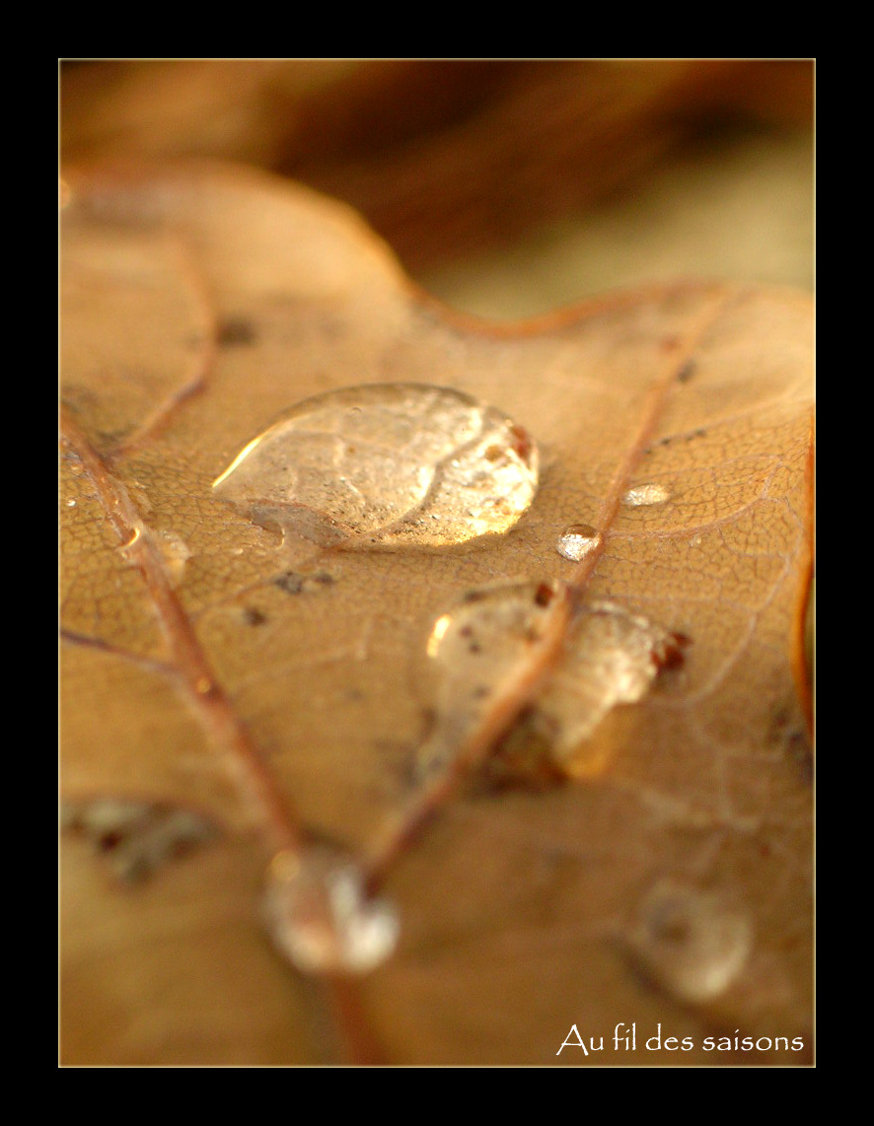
camera to the autumn leaf at (358, 666) distance pls
Use m. Answer: Approx. 0.028m.
Along the viewing direction, how far away is the clear water bead at (387, 468) in m? Answer: Approx. 0.034m.
